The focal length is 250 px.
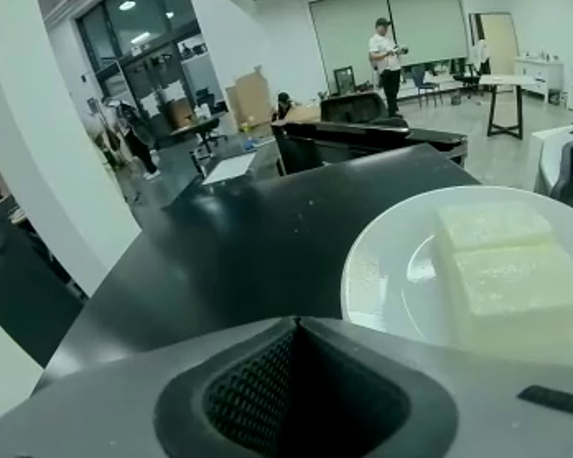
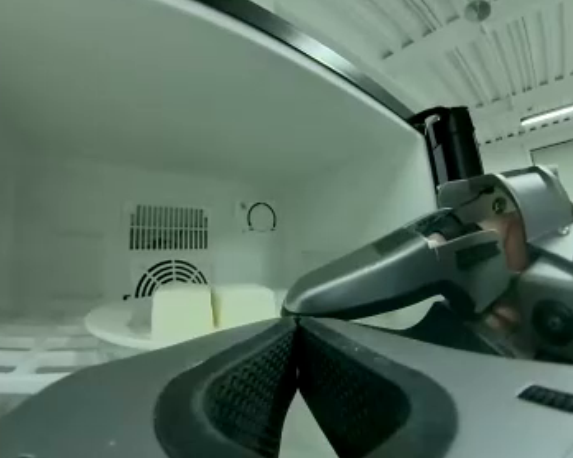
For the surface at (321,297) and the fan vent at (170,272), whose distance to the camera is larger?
fan vent at (170,272)

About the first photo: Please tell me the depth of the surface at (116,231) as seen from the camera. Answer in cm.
78.8

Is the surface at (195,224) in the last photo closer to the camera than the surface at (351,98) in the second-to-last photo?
Yes

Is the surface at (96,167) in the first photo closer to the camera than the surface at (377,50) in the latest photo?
Yes

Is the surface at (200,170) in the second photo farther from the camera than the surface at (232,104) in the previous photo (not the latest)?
No

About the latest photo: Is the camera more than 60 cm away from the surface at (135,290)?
No

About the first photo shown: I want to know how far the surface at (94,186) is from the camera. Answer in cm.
71.7

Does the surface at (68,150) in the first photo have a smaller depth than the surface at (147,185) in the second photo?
No

